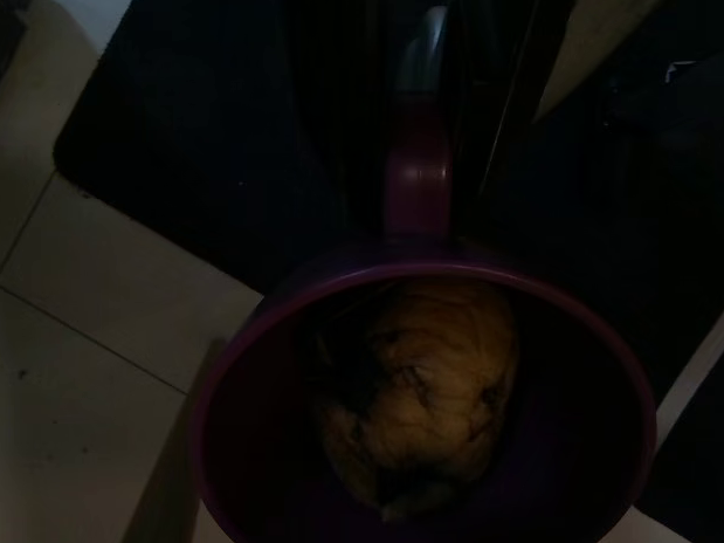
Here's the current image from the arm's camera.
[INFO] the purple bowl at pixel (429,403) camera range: 4.4 in
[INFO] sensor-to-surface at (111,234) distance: 22.4 in
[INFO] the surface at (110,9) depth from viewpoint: 21.9 in
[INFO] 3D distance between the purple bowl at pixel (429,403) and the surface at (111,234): 22.3 in
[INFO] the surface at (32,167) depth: 22.1 in
